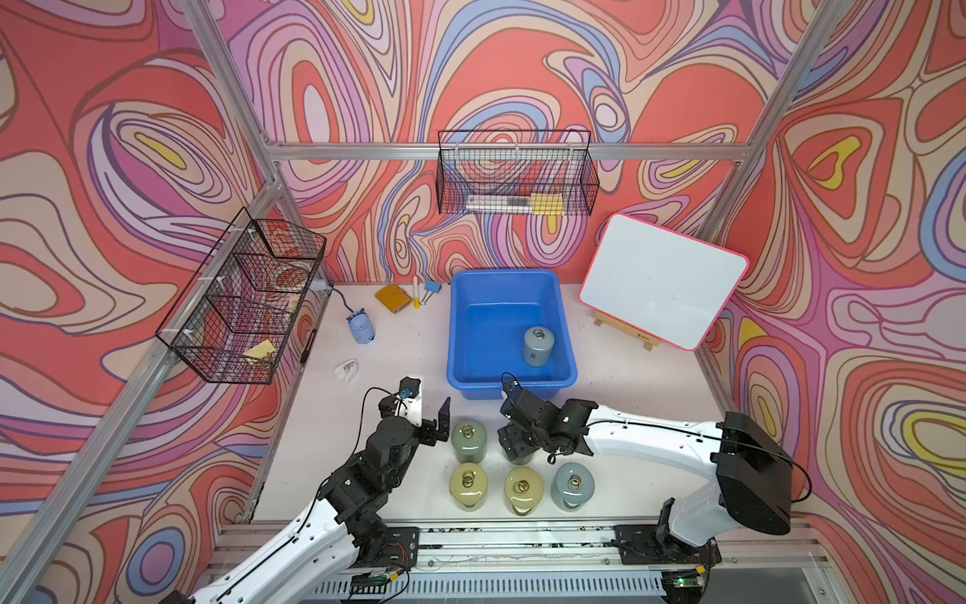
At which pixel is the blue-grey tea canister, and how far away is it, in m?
(573, 484), 0.740 m
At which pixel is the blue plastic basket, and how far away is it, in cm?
(490, 313), 117.6 cm
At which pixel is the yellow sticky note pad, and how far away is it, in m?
(392, 296), 1.181 m
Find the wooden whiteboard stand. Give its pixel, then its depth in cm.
(650, 344), 102.6 cm
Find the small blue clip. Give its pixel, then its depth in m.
(433, 287), 1.212 m
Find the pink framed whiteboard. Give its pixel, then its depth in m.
(673, 296), 0.974 m
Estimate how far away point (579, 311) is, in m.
1.129
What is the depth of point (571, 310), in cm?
116.5
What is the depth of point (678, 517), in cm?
62.0
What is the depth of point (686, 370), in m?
1.012
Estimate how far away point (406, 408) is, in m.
0.650
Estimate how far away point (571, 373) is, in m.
0.874
